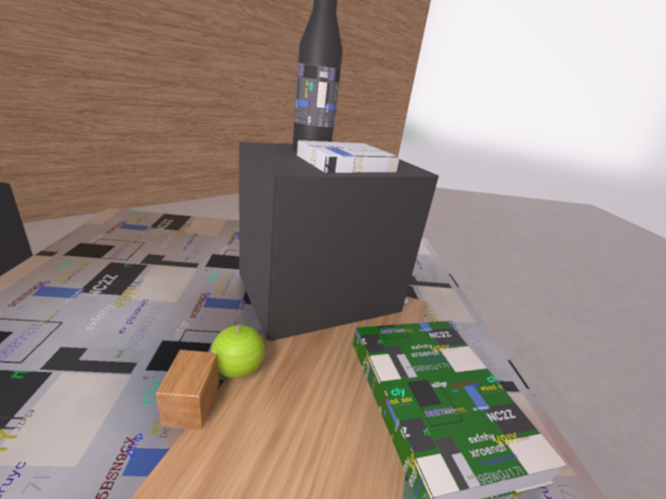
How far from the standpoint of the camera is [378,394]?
0.40 m

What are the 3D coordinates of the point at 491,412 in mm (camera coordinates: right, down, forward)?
(176, 182, 369)

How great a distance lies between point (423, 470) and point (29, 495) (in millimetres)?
337

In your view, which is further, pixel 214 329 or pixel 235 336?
pixel 214 329

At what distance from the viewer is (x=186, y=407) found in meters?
0.33

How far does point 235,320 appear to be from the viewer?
1.644 feet

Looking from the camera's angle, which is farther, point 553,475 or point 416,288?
point 416,288

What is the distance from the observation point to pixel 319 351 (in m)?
0.47

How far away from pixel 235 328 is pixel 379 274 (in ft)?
0.73

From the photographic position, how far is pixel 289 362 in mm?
440

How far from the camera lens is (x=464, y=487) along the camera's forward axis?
0.968ft

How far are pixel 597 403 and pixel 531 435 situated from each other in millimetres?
1787

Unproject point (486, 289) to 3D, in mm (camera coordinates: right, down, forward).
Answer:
(1157, 304, 2501)

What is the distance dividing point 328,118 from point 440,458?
431mm

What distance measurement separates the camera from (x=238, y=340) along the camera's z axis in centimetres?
38.6

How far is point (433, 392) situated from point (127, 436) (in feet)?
1.07

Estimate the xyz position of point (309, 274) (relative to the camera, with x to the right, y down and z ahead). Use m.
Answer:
(-0.032, 0.033, 0.444)

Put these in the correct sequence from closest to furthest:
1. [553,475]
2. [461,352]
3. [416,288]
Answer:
1. [553,475]
2. [461,352]
3. [416,288]

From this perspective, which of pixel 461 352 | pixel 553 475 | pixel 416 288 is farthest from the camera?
pixel 416 288

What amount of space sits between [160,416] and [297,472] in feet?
0.48

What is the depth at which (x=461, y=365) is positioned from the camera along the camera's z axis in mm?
430

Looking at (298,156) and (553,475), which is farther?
(298,156)

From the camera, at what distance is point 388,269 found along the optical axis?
507 millimetres
